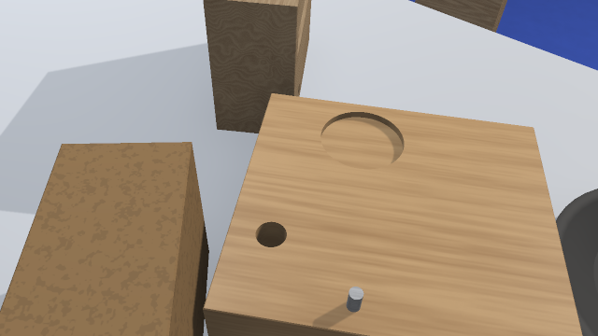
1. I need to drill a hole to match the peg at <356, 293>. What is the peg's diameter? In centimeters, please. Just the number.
0.7
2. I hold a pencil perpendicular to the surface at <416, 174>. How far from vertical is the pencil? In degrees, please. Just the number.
0
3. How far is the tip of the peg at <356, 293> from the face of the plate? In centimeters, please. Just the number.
1.2
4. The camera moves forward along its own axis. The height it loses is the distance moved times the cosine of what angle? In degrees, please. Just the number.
43
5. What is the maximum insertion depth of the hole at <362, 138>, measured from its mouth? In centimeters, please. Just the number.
0.5
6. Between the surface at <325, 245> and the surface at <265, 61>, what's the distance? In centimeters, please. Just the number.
14.1
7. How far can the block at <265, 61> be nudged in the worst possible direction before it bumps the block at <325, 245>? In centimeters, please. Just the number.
0.9
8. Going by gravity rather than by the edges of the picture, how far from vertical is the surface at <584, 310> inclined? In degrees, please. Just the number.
67
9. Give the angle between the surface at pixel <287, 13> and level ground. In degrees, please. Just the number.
90
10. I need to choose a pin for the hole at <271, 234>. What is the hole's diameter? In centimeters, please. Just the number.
1.6
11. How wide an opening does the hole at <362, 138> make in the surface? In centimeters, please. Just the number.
5.3
